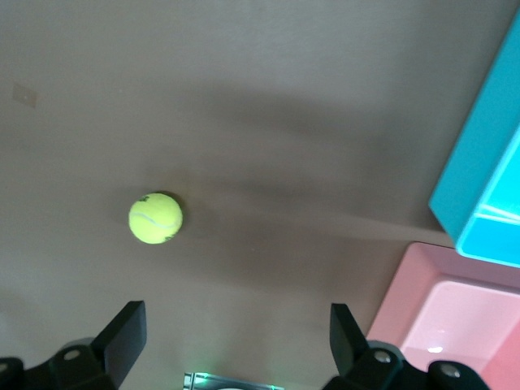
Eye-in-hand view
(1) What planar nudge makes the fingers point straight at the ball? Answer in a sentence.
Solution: Slide 12.4 cm to the left and 0.5 cm up.
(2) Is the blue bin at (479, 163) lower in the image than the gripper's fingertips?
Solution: No.
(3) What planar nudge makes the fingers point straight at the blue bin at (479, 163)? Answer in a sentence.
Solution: Slide 24.6 cm to the right and 7.4 cm up.
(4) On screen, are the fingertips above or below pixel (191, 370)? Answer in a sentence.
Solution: The fingertips appear above pixel (191, 370) in the picture.
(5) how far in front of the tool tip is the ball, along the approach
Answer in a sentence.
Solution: That'd be 24.0 cm.
